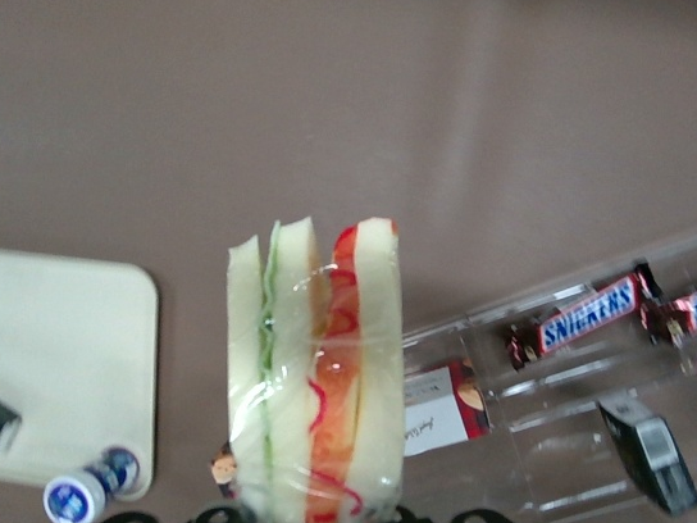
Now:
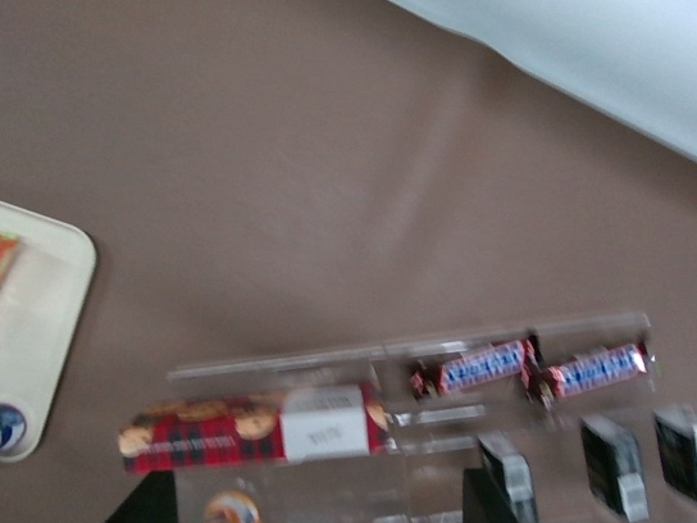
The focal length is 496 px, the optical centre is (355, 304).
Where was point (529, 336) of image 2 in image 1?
[639, 268]
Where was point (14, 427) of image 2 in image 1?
[127, 467]
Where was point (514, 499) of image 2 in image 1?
[658, 467]
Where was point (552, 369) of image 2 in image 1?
[679, 302]
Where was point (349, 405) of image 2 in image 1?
[439, 394]
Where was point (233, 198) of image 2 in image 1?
[271, 196]
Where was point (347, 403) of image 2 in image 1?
[437, 391]
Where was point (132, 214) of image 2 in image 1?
[179, 239]
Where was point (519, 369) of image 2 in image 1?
[633, 309]
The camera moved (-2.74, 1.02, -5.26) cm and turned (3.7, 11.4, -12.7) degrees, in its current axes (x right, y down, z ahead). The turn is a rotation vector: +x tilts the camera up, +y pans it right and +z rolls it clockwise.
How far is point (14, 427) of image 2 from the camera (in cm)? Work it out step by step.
In image 1: (127, 467)
Lens distortion: small
Without the rotation = (127, 467) rotated by (-3.7, -11.4, 12.7) degrees = (-54, 452)
Shift in x = -54 - 14 = -68 px
Pixels from centre = -54 - 355 = -409 px
Depth = (focal length * move right - pixels from centre * move ahead) / shift = (496 * (-2.74) - (-409) * (-5.26)) / (-68) = (-1359.04 - 2151.34) / (-68) = -3510.38 / (-68) = 51.6 cm
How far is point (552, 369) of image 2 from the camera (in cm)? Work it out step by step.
In image 1: (679, 302)
Lens distortion: small
Without the rotation = (679, 302) rotated by (-3.7, -11.4, 12.7) degrees = (545, 387)
Shift in y = 387 - 369 = 18 px
Pixels from centre = 387 - 304 = 83 px
Depth = (focal length * move down - pixels from centre * move ahead) / shift = (496 * 1.02 - 83 * (-5.26)) / 18 = (505.92 - (-436.58)) / 18 = 942.5 / 18 = 52.4 cm
